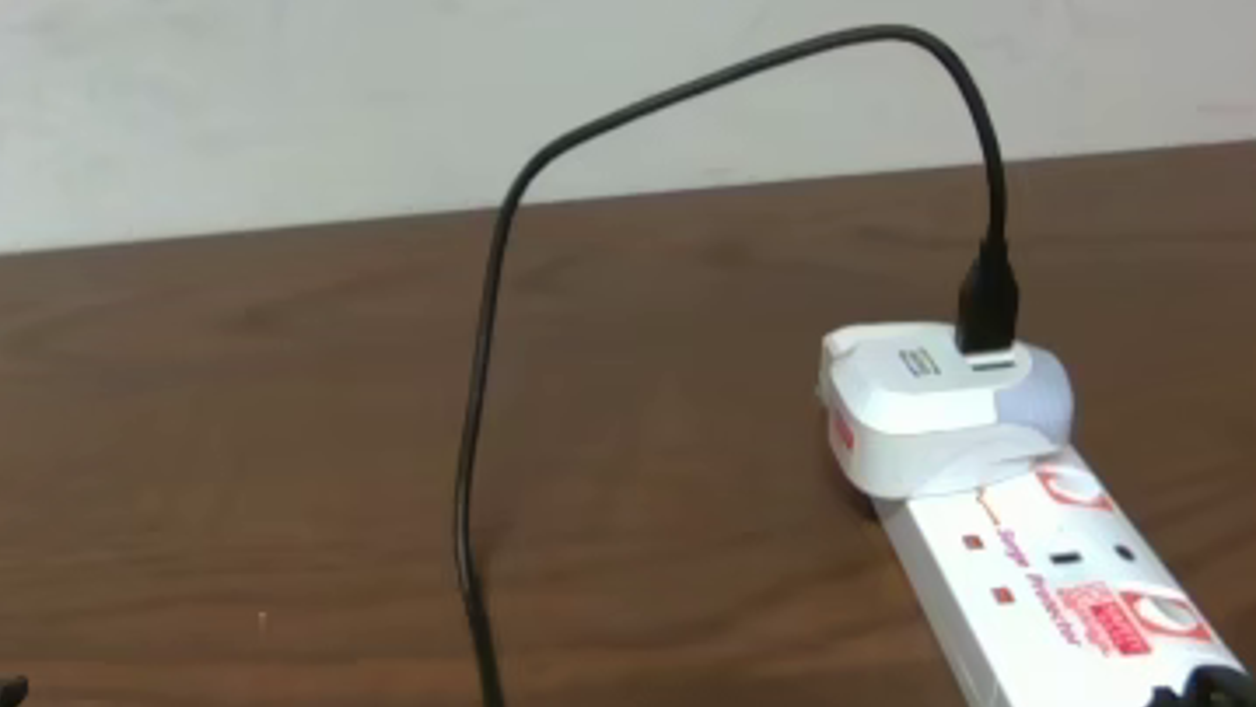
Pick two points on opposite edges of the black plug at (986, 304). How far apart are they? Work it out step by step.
Real span ≈ 3.3 cm
Endpoints: (986, 239), (986, 351)
Apparent span = 351 - 239 = 112 px
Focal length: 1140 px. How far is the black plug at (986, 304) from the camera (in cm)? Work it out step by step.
Distance from the camera = focal length × real span / apparent span = 1140 × 3.3 / 112 = 33.6 cm
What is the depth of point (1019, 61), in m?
0.60
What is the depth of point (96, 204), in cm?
60.5
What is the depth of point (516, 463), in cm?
41.5
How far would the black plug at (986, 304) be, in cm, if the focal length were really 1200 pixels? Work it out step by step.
Distance from the camera = focal length × real span / apparent span = 1200 × 3.3 / 112 = 35.4 cm
